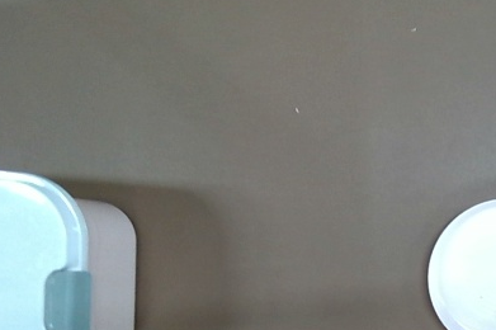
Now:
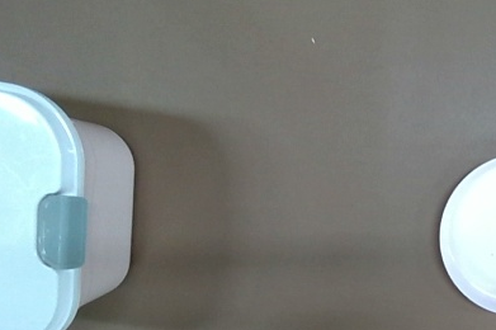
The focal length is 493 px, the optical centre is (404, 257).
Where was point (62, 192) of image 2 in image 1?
[68, 267]
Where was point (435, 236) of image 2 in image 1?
[424, 284]
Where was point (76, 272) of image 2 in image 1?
out of view
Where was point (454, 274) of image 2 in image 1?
[446, 319]
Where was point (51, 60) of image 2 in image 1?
[58, 146]
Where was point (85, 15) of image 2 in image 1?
[88, 104]
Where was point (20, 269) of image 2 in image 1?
out of view
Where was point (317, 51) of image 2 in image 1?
[301, 119]
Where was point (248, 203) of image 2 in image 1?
[244, 265]
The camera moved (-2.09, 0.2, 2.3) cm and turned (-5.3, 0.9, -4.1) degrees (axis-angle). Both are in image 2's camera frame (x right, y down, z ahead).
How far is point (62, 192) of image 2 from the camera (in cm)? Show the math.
Same point in image 1: (68, 267)
Lens distortion: too large to triangulate
Depth ≈ 42.6 cm
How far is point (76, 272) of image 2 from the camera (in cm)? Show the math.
Same point in image 1: out of view, so can't triangulate
Depth ≈ 44.5 cm
